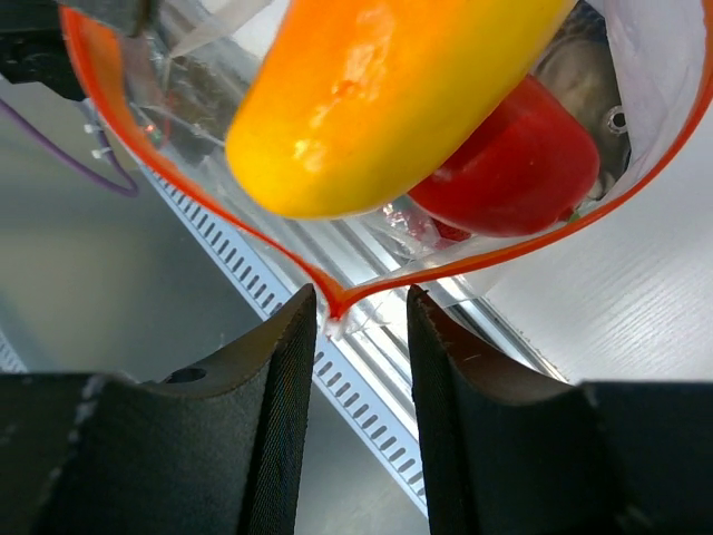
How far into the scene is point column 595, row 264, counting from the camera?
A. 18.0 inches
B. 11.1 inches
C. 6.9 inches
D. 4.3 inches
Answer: B
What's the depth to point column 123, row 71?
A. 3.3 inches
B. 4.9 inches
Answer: B
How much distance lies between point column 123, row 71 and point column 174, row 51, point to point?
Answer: 0.6 inches
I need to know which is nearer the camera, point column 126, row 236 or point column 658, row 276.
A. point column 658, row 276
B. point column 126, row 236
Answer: A
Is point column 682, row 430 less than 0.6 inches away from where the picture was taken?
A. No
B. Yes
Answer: A
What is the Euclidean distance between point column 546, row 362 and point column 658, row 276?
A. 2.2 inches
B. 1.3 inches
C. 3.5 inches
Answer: C
